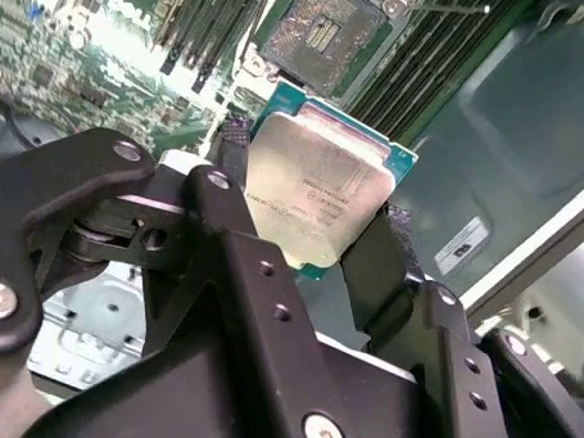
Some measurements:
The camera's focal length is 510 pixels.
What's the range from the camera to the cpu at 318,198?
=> 14.7cm
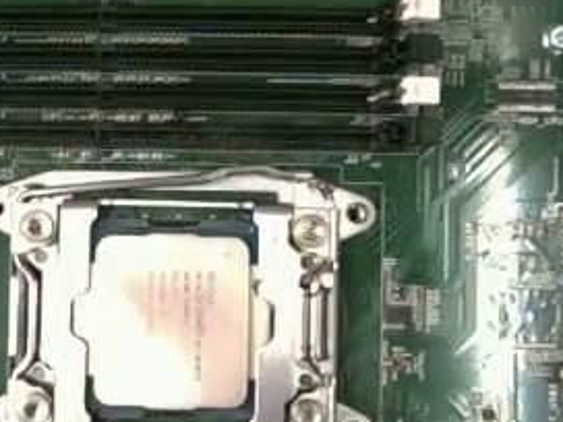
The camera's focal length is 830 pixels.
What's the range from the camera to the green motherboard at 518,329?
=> 21.9cm
